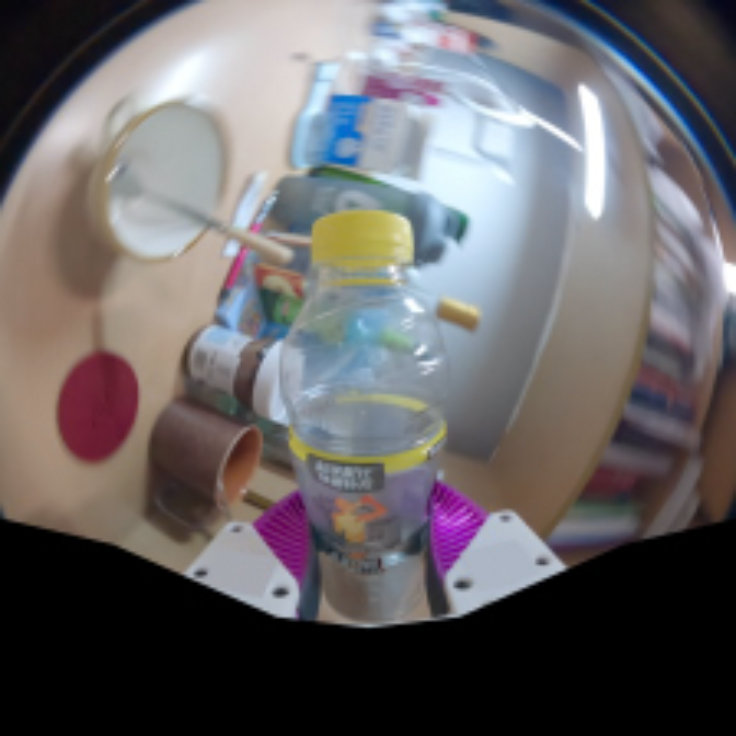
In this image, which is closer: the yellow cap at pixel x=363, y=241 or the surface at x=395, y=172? The yellow cap at pixel x=363, y=241
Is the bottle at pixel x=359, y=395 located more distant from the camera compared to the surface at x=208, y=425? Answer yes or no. No
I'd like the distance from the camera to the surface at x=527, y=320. 573 millimeters
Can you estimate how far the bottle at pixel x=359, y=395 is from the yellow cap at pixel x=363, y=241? 47 millimeters
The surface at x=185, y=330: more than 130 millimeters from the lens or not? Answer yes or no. Yes
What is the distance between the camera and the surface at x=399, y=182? 538 millimeters
